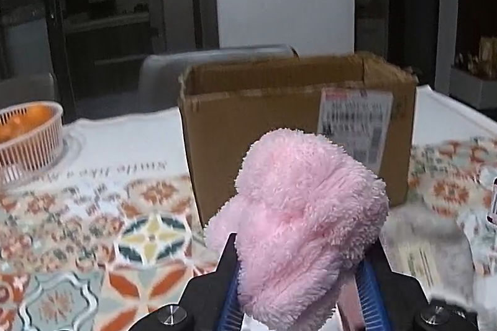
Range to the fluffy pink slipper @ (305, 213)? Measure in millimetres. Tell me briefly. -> From where the picture was taken, the fluffy pink slipper @ (305, 213) is about 94 millimetres away.
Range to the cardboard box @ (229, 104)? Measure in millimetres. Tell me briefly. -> From where the picture was taken, the cardboard box @ (229, 104) is about 337 millimetres away.
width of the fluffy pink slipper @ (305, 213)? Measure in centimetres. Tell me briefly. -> The physical width of the fluffy pink slipper @ (305, 213) comes out to 3.8 centimetres.
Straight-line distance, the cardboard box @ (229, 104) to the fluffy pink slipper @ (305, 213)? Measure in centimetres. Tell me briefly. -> The cardboard box @ (229, 104) and the fluffy pink slipper @ (305, 213) are 25.7 centimetres apart.
